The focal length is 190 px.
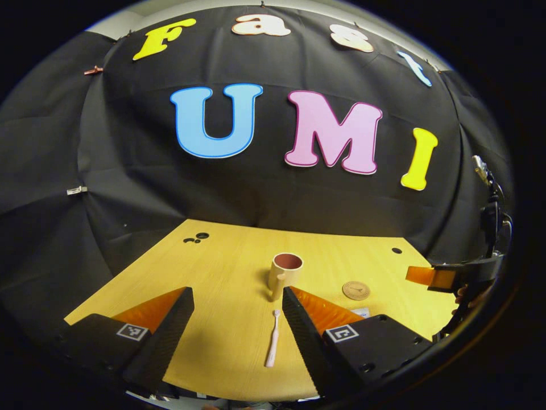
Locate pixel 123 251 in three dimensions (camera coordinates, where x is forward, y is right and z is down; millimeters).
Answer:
(551, -620, 227)

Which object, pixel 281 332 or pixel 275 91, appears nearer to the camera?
pixel 281 332

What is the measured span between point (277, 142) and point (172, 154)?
15.07 inches

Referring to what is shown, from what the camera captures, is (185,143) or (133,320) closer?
(133,320)

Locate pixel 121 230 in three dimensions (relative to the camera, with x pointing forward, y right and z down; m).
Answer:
(0.555, -0.615, 0.121)

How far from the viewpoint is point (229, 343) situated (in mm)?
245

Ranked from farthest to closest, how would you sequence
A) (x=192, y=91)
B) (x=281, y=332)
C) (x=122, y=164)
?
(x=122, y=164)
(x=192, y=91)
(x=281, y=332)

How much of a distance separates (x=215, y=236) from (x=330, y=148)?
21.95 inches

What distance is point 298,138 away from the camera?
1.834 ft

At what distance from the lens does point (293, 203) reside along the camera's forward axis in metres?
0.692

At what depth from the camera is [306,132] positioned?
21.55 inches

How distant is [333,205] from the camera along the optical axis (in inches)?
27.37

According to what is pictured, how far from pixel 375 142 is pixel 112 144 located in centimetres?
101.1

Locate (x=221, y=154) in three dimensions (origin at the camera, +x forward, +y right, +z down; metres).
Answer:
(0.575, -0.168, -0.195)

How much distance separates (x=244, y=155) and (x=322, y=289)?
0.530 metres

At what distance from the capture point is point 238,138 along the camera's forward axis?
1.805 ft

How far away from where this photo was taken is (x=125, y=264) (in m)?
0.549

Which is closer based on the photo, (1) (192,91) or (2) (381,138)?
(1) (192,91)

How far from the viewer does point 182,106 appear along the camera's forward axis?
1.562ft

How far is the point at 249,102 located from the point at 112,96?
2.016ft

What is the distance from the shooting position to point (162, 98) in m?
0.456

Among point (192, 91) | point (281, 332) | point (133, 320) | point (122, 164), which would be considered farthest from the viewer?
point (122, 164)

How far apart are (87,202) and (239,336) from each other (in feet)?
2.438
